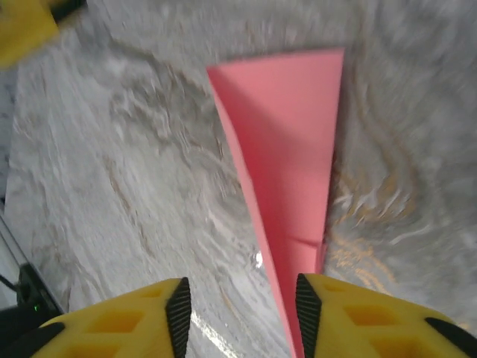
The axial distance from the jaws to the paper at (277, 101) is 10.5 centimetres.
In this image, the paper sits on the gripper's right.
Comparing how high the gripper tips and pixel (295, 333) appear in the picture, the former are higher.
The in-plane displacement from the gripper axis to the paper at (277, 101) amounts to 2.2 centimetres right and 4.1 centimetres up.
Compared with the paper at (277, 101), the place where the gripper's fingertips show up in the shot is lower.
